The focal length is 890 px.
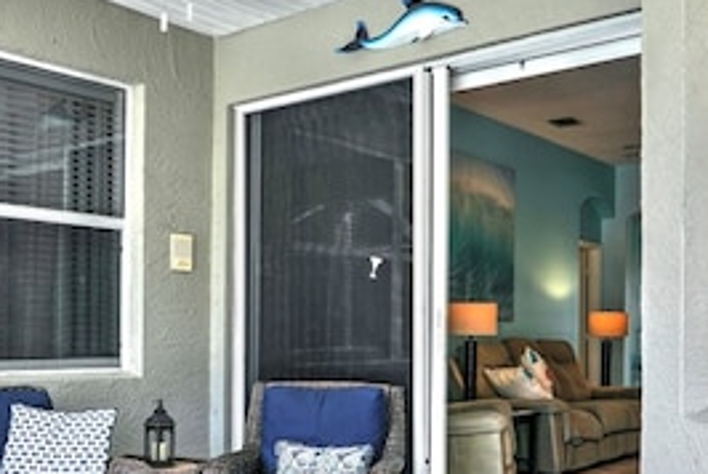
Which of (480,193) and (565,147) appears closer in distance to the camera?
(480,193)

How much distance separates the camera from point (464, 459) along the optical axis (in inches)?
215

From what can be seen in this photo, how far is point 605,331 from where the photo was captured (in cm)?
883

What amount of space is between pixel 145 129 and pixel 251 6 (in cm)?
86

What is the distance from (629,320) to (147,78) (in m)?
6.29

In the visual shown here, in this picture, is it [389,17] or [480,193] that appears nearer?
[389,17]

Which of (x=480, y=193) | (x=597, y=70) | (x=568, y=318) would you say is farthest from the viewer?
(x=568, y=318)

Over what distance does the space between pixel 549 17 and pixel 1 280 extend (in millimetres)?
2801

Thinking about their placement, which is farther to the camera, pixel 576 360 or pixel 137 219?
pixel 576 360

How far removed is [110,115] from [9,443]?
6.54ft

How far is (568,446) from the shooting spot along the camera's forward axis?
694cm

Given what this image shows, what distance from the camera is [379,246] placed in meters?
4.69

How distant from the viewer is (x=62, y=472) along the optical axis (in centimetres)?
348

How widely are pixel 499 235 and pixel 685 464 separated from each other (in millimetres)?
5271

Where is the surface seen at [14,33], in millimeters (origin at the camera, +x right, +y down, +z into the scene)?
(-1656, -990, 4283)

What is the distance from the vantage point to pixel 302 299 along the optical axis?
4942mm

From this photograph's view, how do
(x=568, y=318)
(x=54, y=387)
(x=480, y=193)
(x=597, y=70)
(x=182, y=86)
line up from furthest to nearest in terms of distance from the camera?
(x=568, y=318) > (x=480, y=193) > (x=597, y=70) > (x=182, y=86) > (x=54, y=387)

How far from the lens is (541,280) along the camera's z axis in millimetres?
8643

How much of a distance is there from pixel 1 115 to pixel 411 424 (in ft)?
8.35

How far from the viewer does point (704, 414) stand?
105 inches

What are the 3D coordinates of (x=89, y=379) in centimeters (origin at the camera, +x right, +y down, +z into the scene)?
(-137, 73, 442)

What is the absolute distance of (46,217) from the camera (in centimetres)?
439

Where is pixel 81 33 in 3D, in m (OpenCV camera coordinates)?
(-1.42, -1.05, 4.59)
